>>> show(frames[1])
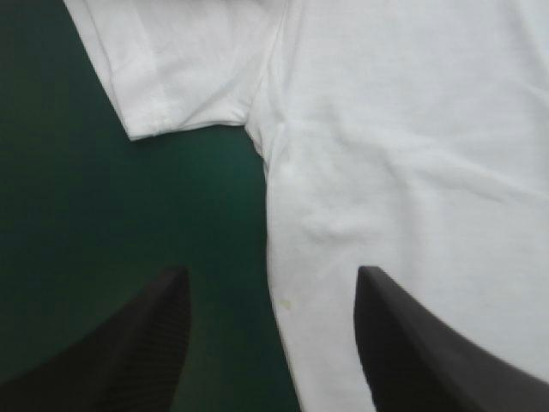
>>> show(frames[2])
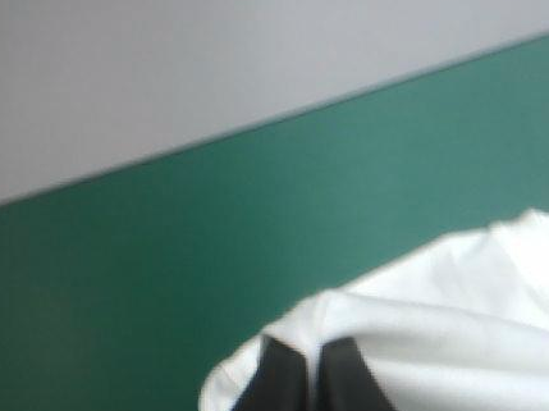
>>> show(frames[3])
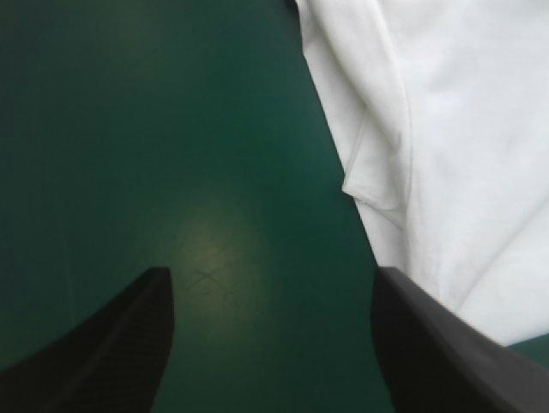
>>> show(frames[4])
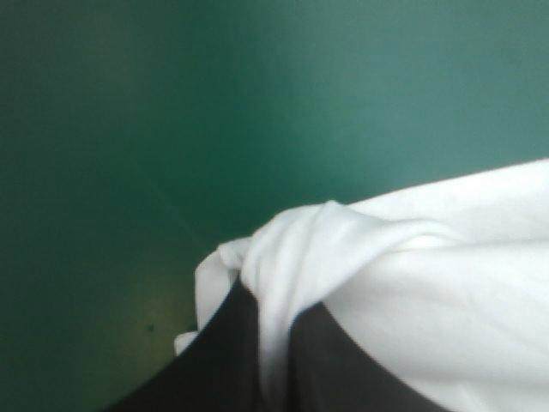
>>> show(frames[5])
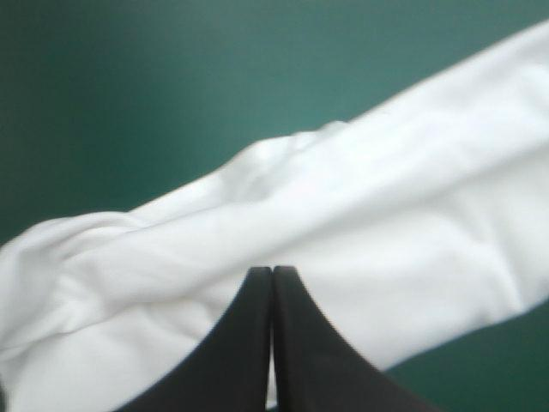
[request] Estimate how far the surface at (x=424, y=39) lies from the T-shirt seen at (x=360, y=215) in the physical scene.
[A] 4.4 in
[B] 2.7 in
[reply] A
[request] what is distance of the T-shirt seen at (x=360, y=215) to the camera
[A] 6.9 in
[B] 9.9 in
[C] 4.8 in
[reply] B
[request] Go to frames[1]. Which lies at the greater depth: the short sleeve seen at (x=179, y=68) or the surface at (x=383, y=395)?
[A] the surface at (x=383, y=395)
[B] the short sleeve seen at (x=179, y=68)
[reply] B
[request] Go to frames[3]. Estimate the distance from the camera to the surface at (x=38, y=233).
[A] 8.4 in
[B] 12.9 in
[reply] B
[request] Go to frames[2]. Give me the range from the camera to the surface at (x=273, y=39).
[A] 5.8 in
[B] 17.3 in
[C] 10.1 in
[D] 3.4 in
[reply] B
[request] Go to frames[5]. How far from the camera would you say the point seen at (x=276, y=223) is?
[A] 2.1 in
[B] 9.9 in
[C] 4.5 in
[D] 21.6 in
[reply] B
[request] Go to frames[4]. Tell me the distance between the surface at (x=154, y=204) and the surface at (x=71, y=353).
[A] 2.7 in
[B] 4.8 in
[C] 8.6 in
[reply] A
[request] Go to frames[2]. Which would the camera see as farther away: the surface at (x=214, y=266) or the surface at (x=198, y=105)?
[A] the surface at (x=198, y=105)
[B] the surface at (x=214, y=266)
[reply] A
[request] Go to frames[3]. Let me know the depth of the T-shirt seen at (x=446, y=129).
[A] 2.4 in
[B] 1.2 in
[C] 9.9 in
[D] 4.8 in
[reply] C
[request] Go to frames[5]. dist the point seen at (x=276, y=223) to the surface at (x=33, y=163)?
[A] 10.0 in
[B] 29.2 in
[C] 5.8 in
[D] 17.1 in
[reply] C
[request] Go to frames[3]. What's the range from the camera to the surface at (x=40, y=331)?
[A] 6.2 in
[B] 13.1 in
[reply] B
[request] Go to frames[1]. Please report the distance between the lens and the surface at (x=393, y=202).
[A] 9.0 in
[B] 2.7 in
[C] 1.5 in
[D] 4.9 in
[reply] A
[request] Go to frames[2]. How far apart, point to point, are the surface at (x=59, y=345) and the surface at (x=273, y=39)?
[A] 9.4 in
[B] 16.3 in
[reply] A
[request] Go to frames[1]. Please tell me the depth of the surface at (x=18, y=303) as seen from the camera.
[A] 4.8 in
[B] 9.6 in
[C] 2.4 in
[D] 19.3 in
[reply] B
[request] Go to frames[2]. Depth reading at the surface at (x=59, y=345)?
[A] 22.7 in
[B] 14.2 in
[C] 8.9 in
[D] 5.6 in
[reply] B
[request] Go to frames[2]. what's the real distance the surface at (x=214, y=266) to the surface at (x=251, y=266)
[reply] 0.9 in
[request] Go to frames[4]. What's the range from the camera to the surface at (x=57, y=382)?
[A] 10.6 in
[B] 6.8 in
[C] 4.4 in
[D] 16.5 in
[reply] B
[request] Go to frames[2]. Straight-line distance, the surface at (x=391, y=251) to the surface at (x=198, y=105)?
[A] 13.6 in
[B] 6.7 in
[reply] B
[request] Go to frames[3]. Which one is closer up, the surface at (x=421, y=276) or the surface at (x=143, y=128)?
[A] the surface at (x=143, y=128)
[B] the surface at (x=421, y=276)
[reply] B
